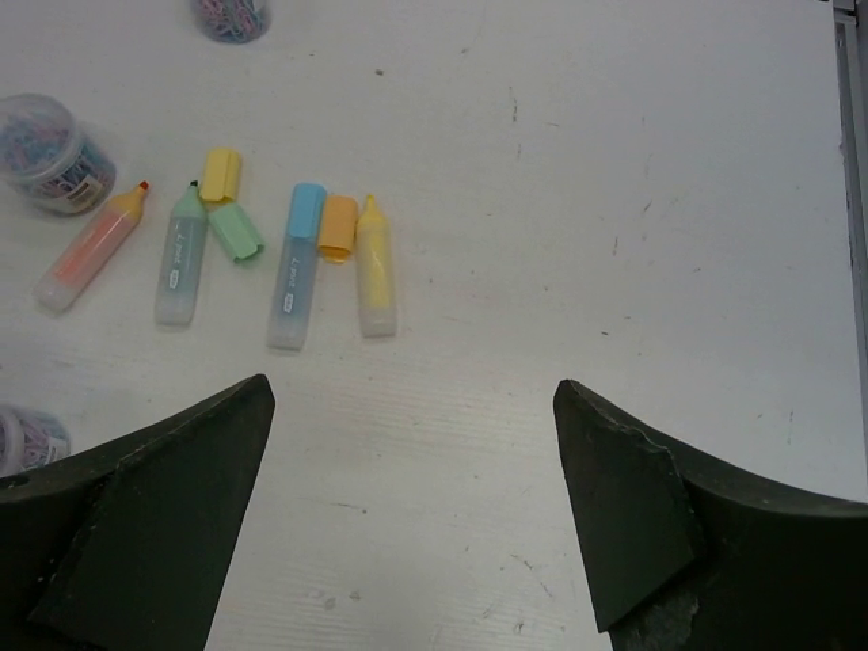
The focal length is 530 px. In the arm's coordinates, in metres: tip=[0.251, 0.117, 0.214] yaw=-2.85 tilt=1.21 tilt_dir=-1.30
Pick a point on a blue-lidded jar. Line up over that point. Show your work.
Blue-lidded jar: at (52, 163)
Going straight down, the gripper lands at: (406, 458)
Offset right in the image ≈ -0.222 m
Offset up in the image ≈ 0.169 m
Image right, in the arm's axes = (cos(yaw), sin(yaw)) = (cos(-2.85), sin(-2.85)) = (-0.958, -0.287)
Image up, in the arm's axes = (-sin(yaw), cos(yaw)) = (0.287, -0.958)
Move = offset right * image right + offset up * image up = -0.222 * (-0.958, -0.287) + 0.169 * (0.287, -0.958) = (0.261, -0.098) m
Goal = tip + move = (0.251, 0.117) + (0.261, -0.098) = (0.512, 0.019) m
Length of the move = sqrt(0.261^2 + (-0.098)^2) = 0.279 m
Lined up before the move (within 0.02 m)? 0.279 >= 0.02, so no
